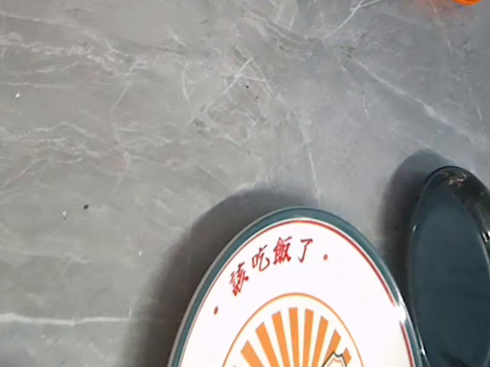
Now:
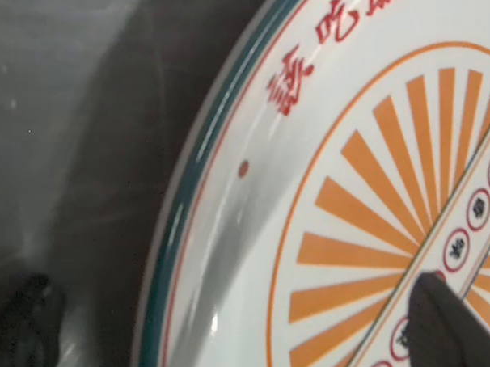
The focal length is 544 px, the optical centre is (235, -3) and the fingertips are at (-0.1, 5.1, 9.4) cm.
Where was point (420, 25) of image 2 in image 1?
[298, 280]
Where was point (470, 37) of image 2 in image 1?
[323, 298]
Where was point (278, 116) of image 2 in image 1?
[232, 294]
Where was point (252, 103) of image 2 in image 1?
[224, 279]
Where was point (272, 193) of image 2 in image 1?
[223, 334]
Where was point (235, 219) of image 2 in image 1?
[206, 338]
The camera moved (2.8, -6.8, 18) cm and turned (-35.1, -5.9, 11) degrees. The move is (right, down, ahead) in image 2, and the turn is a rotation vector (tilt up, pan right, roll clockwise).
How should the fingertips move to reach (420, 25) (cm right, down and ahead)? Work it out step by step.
Match in image 1: (298, 280)
Lens distortion: small, but non-square pixels can throw off triangulation
Depth: about 13.3 cm
Right of the camera = (x - centre x) * depth / focal length = (420 - 235) * 13.3 / 544 = 4.5 cm
Down from the camera = (y - centre y) * depth / focal length = (25 - (-3)) * 13.3 / 544 = 0.7 cm
Offset = (right, down, depth) - fingertips = (4.5, 0.7, 13.3) - (-0.1, 5.1, 9.4) = (4.6, -4.4, 3.9) cm
Between the fingers? no
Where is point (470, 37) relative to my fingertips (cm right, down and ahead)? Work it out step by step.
Match in image 1: (323, 298)
Lens distortion: small, but non-square pixels can throw off triangulation
Depth: about 14.3 cm
Right of the camera = (x - centre x) * depth / focal length = (470 - 235) * 14.3 / 544 = 6.2 cm
Down from the camera = (y - centre y) * depth / focal length = (37 - (-3)) * 14.3 / 544 = 1.1 cm
Offset = (right, down, depth) - fingertips = (6.2, 1.1, 14.3) - (-0.1, 5.1, 9.4) = (6.3, -4.0, 4.9) cm
Between the fingers? no
